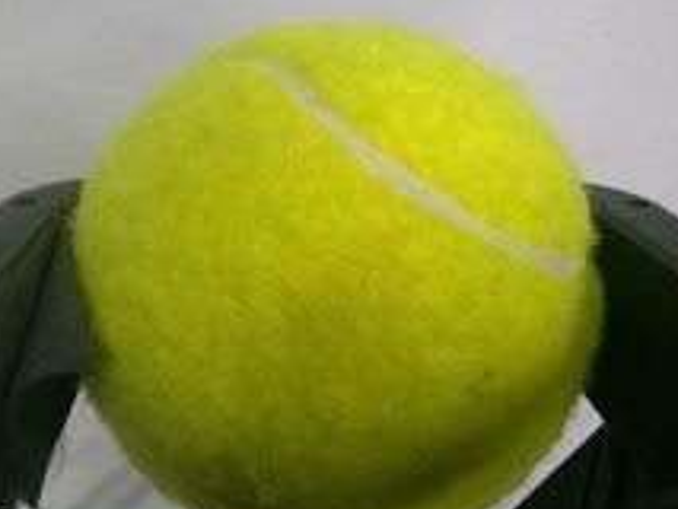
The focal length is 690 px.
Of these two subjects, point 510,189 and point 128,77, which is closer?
point 510,189

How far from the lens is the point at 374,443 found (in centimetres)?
7.1

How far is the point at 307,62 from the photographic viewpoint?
8.0cm

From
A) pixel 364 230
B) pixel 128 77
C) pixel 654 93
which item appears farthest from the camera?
pixel 654 93

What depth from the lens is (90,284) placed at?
84 millimetres

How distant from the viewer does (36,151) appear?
0.181 metres

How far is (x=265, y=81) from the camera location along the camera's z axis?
0.079m

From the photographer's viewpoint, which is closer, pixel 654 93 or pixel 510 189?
pixel 510 189

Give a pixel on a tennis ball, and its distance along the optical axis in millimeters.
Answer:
[335, 278], 70 millimeters

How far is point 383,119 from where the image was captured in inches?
2.93

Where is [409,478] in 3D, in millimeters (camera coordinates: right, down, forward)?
(7, 24, 73)

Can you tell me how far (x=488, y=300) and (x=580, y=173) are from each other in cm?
17.3

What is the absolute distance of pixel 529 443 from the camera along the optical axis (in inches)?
3.13

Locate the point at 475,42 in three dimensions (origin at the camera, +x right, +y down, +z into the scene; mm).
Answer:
(41, -65, 216)

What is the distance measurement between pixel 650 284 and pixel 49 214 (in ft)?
0.258

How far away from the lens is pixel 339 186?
0.235ft
